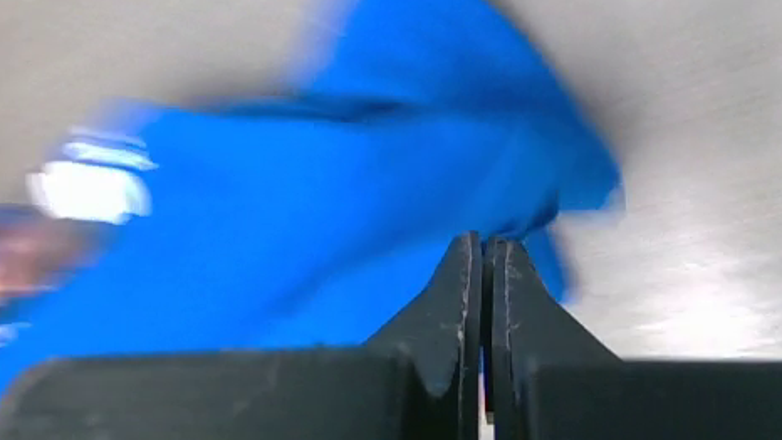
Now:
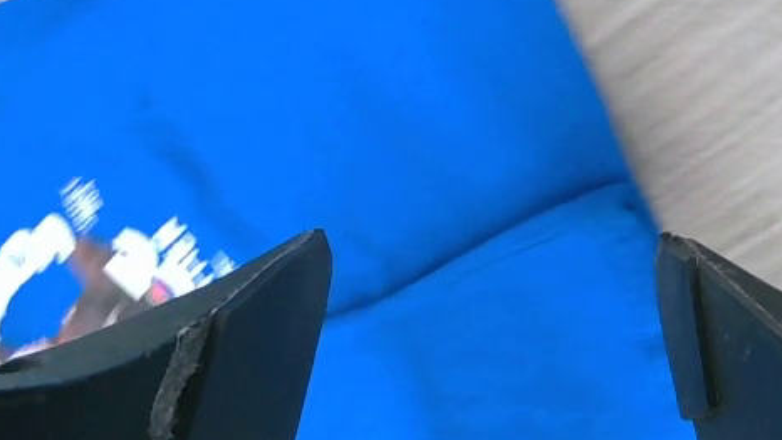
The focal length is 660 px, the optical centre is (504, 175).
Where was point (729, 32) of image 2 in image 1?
out of view
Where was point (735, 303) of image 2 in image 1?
on the gripper
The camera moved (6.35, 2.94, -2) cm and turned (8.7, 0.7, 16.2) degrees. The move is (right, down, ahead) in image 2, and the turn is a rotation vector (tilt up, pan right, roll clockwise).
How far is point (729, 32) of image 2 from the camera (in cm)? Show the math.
In image 1: out of view, so can't triangulate
Depth ≈ 26.0 cm
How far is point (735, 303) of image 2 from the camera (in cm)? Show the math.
In image 1: it moves with the camera, so can't triangulate
Depth ≈ 10.5 cm
